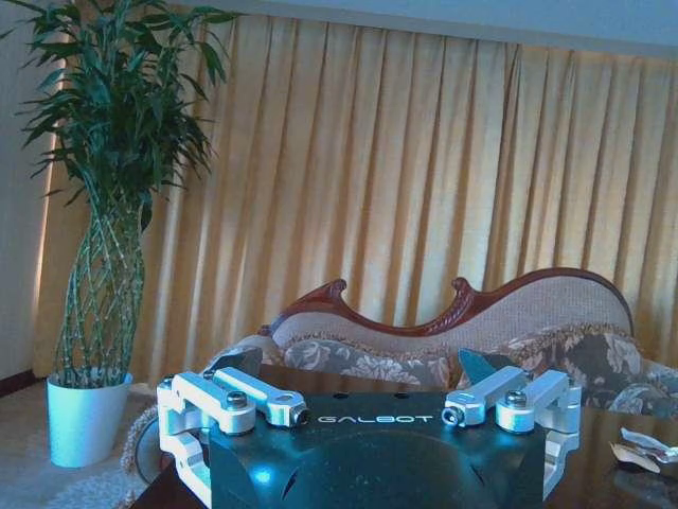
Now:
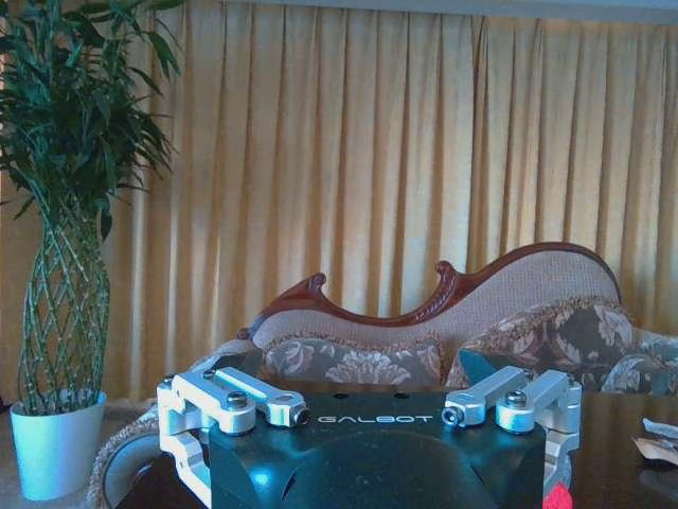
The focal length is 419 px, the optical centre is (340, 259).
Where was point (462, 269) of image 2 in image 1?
[478, 287]
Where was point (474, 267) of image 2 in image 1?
[490, 286]
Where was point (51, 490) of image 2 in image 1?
[77, 458]
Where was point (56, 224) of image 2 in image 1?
[103, 213]
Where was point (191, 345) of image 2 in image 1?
[211, 338]
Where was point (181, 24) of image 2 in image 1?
[230, 36]
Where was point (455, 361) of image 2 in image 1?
[462, 371]
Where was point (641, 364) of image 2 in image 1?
[645, 393]
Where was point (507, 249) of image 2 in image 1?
[525, 271]
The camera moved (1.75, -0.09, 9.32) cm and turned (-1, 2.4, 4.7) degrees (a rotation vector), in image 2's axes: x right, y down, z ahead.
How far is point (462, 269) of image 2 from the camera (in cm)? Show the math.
Match in image 1: (478, 287)
Lens distortion: small
Corrected for the turn = (478, 287) rotated by (1, -2.4, -4.7) degrees = (460, 269)
Parallax in x = 460 − 462 = -2 px, too small to triangulate
Depth ≈ 232.4 cm
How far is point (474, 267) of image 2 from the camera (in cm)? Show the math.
Match in image 1: (490, 286)
Lens distortion: small
Corrected for the turn = (490, 286) rotated by (1, -2.4, -4.7) degrees = (472, 267)
Parallax in x = 472 − 474 = -2 px, too small to triangulate
Depth ≈ 238.4 cm
